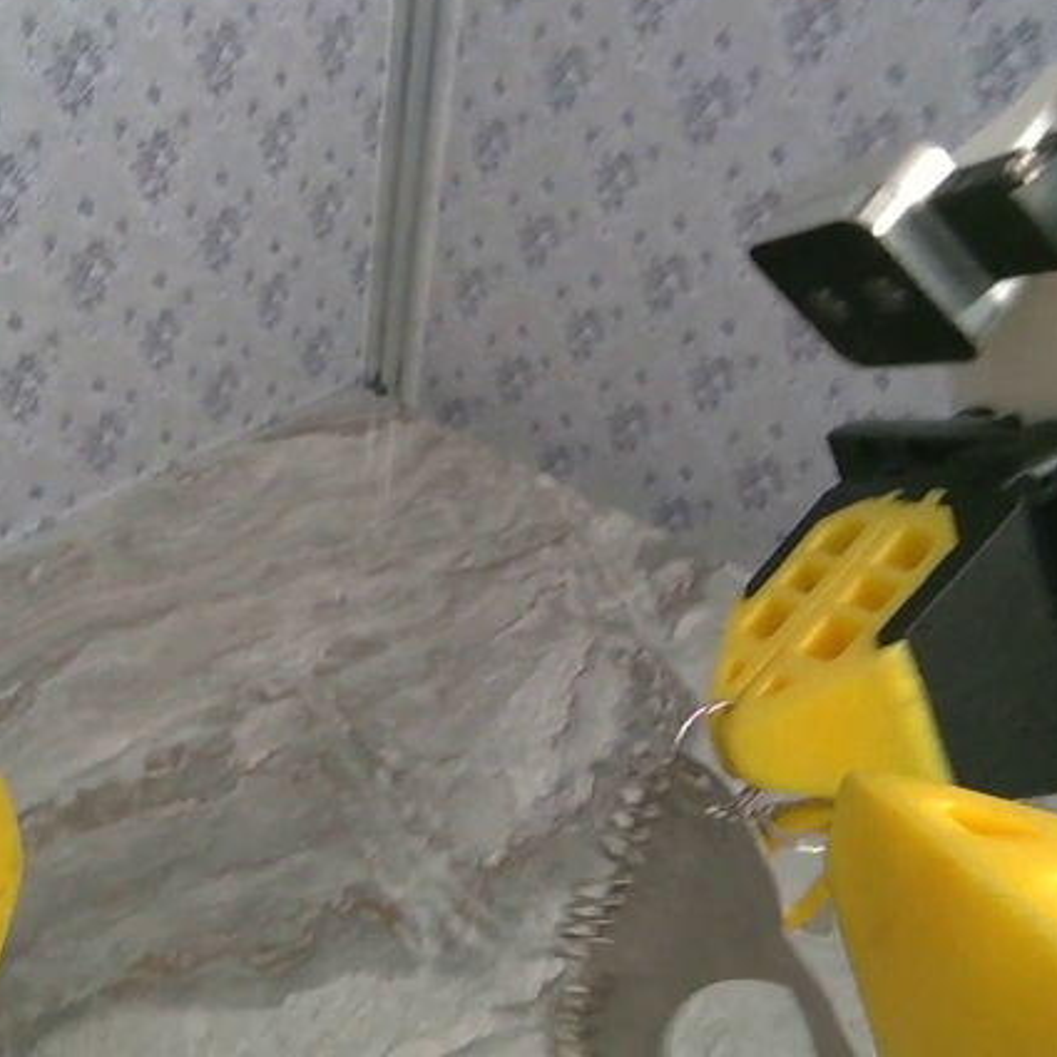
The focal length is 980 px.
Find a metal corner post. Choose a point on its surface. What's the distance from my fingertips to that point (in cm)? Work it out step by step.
Where the fingertips would meet: at (421, 828), depth ≈ 9.3 cm
Metal corner post: at (416, 138), depth ≈ 83.0 cm
Ahead = object depth − fingertip depth = 83.0 − 9.3 = 73.7 cm
Right of the fingertips ≈ 0.6 cm
Down from the fingertips ≈ -31.0 cm
Straight-line distance = √(ahead² + right² + down²) = √(73.7² + 0.6² + (-31.0)²) = 80.0 cm
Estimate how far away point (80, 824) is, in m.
0.480
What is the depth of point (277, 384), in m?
0.853
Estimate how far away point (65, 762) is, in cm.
51.2
